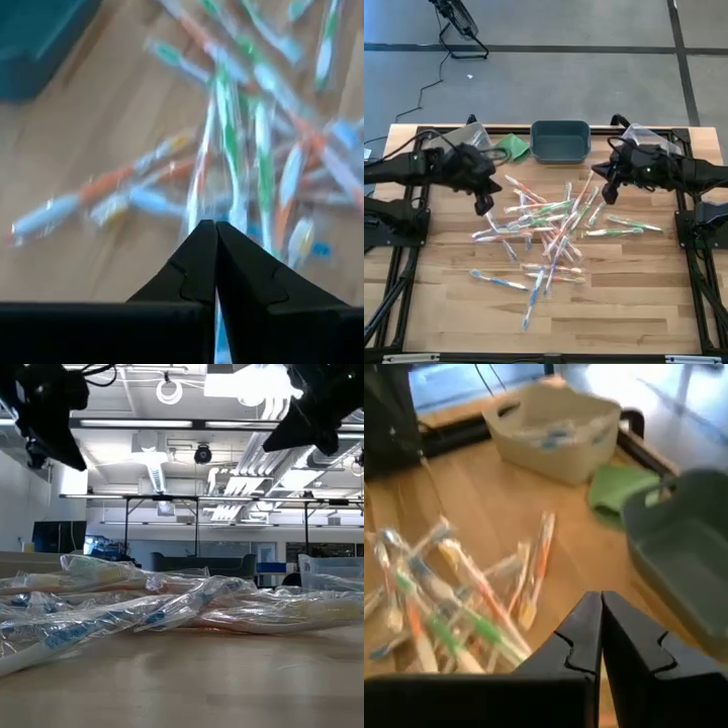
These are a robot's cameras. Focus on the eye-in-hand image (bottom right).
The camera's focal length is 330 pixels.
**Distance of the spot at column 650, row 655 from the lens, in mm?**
62

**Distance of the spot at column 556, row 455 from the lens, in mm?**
468

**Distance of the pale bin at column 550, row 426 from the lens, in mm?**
546

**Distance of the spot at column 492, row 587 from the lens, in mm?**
377

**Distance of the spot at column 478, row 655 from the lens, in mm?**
324

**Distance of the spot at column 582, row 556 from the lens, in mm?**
411

